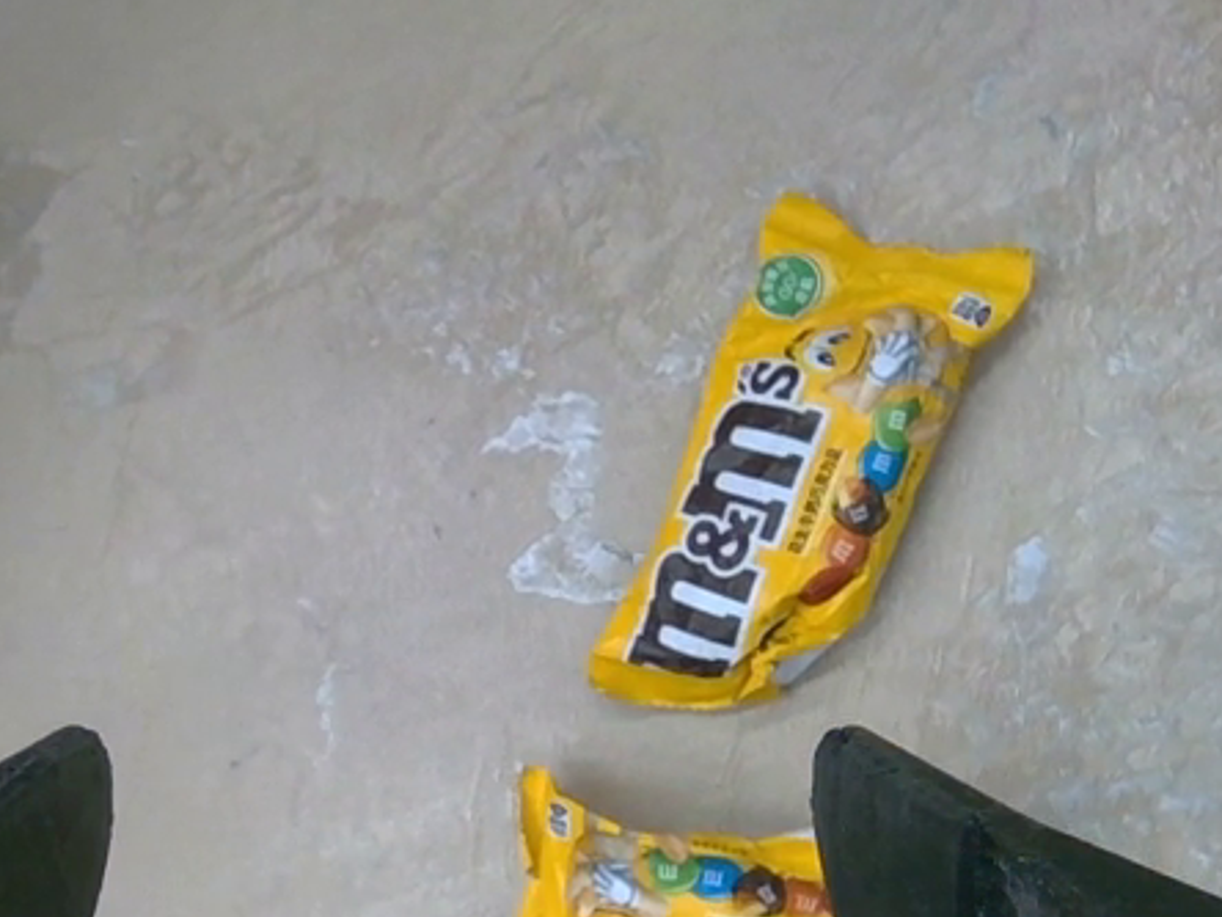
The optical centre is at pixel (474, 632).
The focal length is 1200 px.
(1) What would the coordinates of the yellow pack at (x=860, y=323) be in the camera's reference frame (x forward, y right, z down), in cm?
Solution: 28.0, 9.1, -7.2
